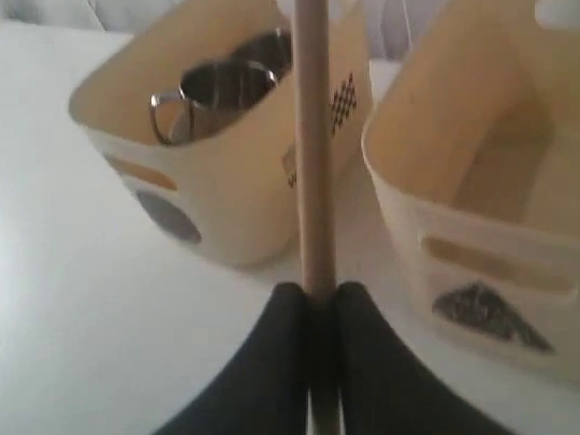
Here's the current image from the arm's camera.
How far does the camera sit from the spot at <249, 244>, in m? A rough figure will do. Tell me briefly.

The estimated depth of the spot at <249, 244> from the camera is 0.43m.

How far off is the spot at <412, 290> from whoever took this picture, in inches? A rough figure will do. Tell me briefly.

The spot at <412, 290> has a depth from the camera of 13in.

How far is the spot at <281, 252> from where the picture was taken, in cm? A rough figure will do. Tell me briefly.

The camera is separated from the spot at <281, 252> by 45cm.

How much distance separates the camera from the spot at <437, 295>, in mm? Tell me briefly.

The distance between the lens and the spot at <437, 295> is 315mm.

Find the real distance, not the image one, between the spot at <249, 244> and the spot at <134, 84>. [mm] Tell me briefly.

From the spot at <249, 244> to the spot at <134, 84> it is 174mm.

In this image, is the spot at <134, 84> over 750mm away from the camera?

nope

